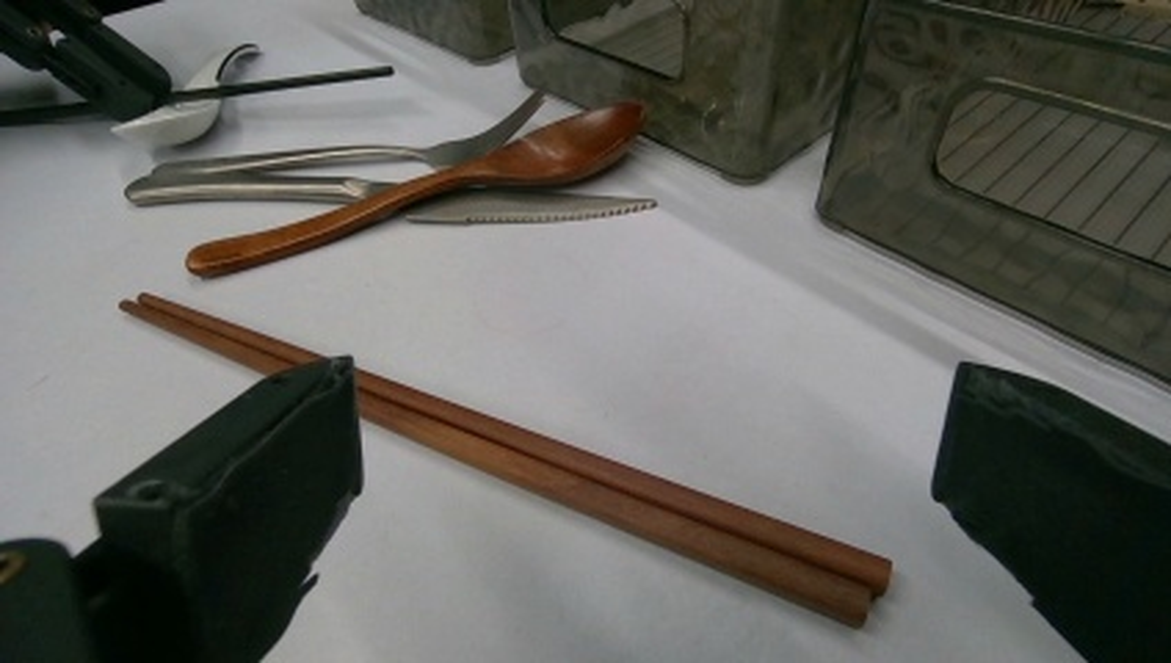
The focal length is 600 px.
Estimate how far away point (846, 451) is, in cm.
15.1
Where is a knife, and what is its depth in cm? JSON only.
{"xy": [476, 205], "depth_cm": 23.4}
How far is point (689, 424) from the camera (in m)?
0.16
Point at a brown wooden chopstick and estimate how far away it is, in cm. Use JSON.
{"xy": [791, 540], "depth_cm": 13.1}
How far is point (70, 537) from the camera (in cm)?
15.5
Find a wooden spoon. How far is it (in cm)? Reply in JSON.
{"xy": [567, 150], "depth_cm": 23.3}
